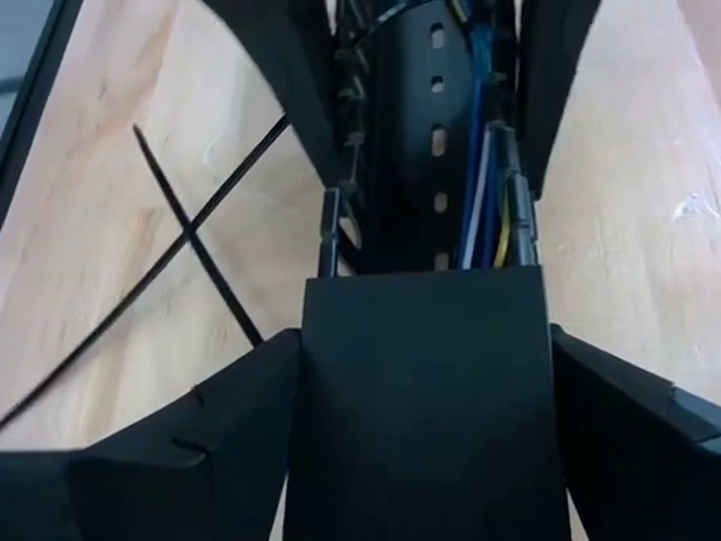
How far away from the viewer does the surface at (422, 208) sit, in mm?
142 mm
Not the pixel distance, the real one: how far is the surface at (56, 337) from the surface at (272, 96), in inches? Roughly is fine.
5 in
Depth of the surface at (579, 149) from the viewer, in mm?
151 mm
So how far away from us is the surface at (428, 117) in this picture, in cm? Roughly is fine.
15 cm
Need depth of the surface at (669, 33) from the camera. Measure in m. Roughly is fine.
0.16 m
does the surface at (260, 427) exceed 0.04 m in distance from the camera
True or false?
true
